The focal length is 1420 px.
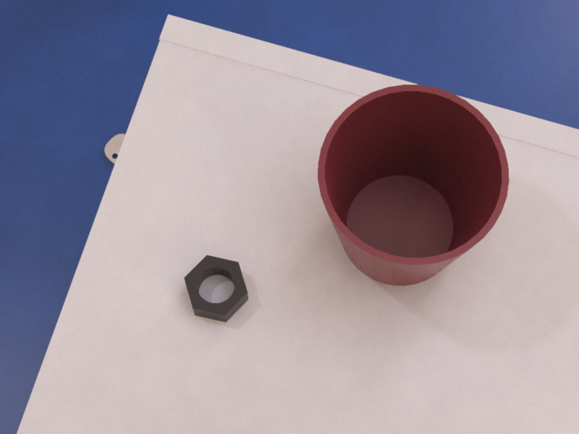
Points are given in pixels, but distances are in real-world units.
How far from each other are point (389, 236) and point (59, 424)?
17.2 cm

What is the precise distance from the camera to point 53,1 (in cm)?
100.3

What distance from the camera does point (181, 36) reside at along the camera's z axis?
27.26 inches

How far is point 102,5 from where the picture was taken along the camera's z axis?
1002 mm

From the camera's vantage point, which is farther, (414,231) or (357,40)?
(357,40)

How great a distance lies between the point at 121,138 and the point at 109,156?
15mm

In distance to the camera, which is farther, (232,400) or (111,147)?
(111,147)

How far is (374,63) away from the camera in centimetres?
98.9

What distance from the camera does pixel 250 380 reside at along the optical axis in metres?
0.64

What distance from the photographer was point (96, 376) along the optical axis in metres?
0.64

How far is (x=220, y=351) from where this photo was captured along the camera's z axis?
0.65m

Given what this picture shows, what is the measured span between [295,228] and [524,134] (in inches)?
4.67

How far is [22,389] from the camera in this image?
0.92 metres

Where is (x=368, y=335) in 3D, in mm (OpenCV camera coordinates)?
(36, 54, 648)

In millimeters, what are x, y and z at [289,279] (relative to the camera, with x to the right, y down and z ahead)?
(0, 29, 656)

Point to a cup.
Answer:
(411, 181)

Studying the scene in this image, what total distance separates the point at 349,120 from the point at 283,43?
15.84 inches
